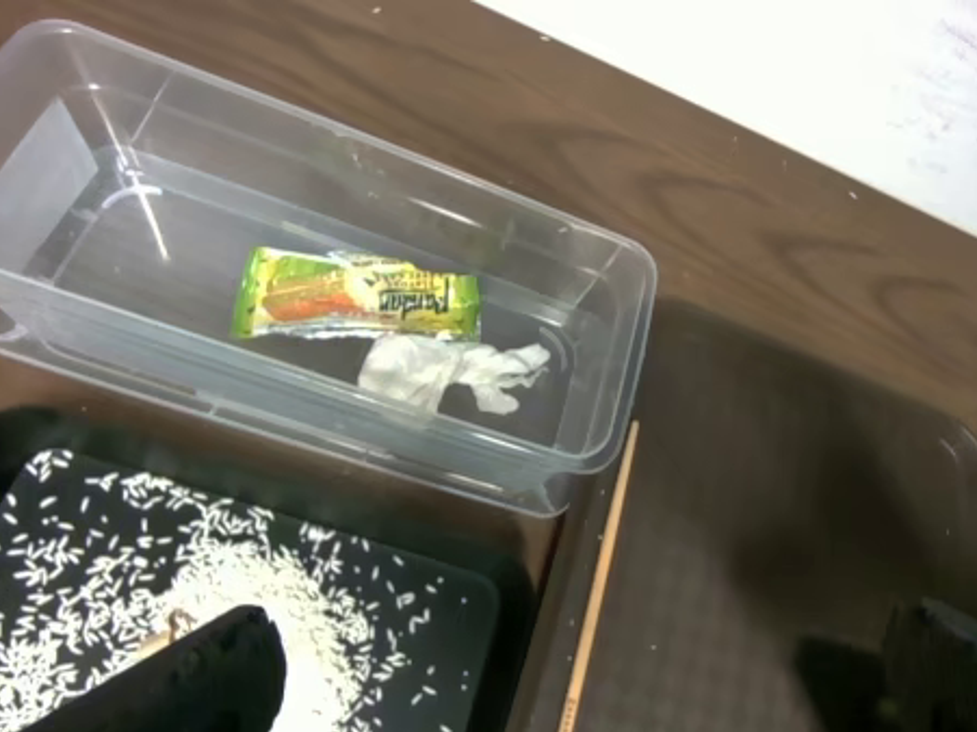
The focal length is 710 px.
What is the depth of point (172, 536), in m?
0.352
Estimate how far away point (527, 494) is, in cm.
41.0
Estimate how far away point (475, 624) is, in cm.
37.9
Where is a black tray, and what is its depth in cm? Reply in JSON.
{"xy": [22, 432], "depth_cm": 34.6}
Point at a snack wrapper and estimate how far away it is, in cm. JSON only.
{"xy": [349, 293], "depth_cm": 41.0}
